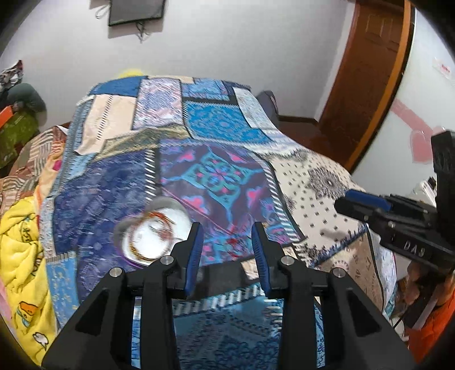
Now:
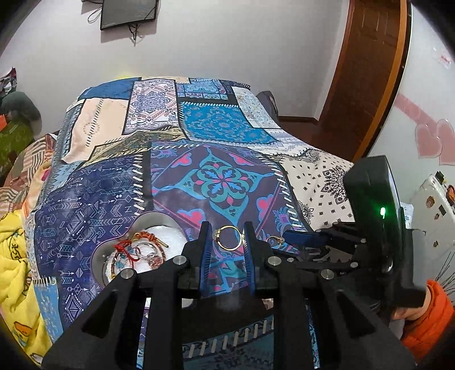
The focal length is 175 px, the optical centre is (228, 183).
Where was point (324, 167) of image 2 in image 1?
[310, 166]
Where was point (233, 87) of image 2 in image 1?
[234, 89]
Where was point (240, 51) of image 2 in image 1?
[243, 51]
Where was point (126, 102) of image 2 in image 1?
[135, 99]
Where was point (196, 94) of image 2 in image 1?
[199, 94]
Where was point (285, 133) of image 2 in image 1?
[280, 134]
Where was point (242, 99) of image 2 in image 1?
[243, 100]
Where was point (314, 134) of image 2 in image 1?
[312, 134]
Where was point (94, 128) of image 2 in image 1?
[104, 123]
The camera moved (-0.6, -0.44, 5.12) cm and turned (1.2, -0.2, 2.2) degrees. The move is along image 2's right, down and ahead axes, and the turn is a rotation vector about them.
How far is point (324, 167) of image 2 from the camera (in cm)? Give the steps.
Match in image 1: (310, 166)
Lens distortion: too large to triangulate
Estimated depth ≈ 28.7 cm
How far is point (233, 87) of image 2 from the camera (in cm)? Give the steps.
Match in image 1: (234, 89)
Lens distortion: too large to triangulate
Estimated depth ≈ 65.5 cm
